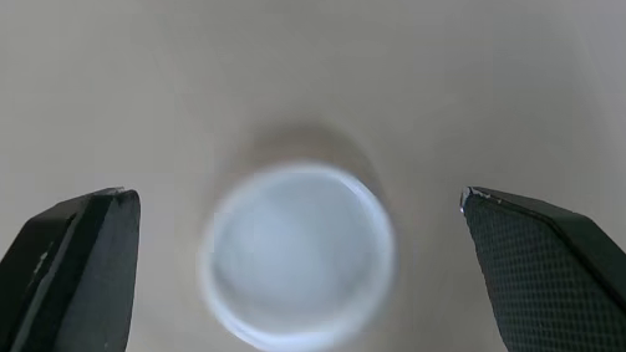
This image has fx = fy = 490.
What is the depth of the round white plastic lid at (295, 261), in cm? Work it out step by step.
Real size ≈ 6.3 cm
Edges: (247, 343), (348, 174)
Apparent size = √((348 - 247)² + (343 - 174)²) = 197 px
Depth = focal length · real size / apparent size = 490 · 6.3 / 197 = 15.7 cm
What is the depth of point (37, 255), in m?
0.065
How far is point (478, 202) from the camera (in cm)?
9.5
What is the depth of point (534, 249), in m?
0.077
